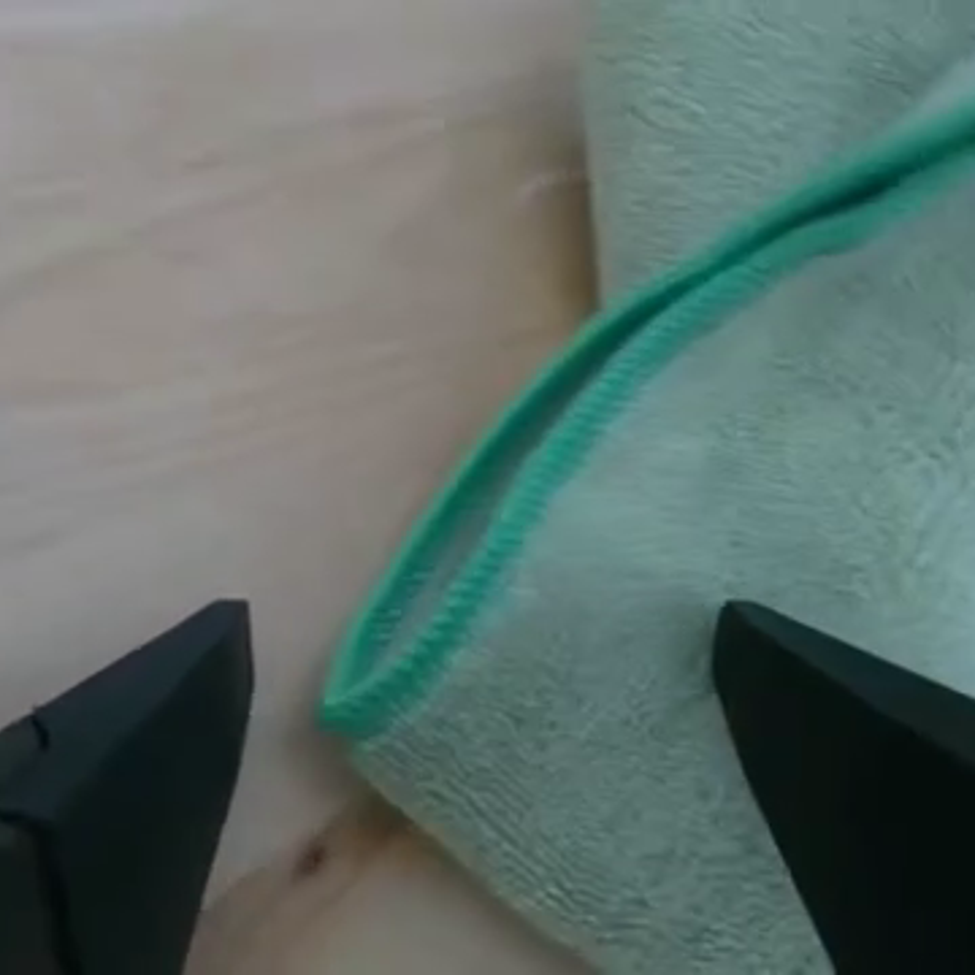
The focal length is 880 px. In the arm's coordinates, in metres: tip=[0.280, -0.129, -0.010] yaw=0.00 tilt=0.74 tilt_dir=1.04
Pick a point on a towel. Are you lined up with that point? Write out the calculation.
Towel: at (892, 423)
Where the gripper would land if lowered vertically: (489, 648)
Error right in the image ≈ 0.048 m
Error up in the image ≈ 0.029 m
Image right, in the arm's axes = (cos(yaw), sin(yaw)) = (cos(0.00), sin(0.00)) = (1.000, 0.000)
Image up, in the arm's axes = (-sin(yaw), cos(yaw)) = (0.000, 1.000)
Move = error right * image right + error up * image up = 0.048 * (1.000, 0.000) + 0.029 * (0.000, 1.000) = (0.048, 0.029) m
Goal = tip + move = (0.280, -0.129) + (0.048, 0.029) = (0.328, -0.100) m
Distance to move = sqrt(0.048^2 + 0.029^2) = 0.056 m
Lined up (within 0.02 m)? 0.056 >= 0.02, so no
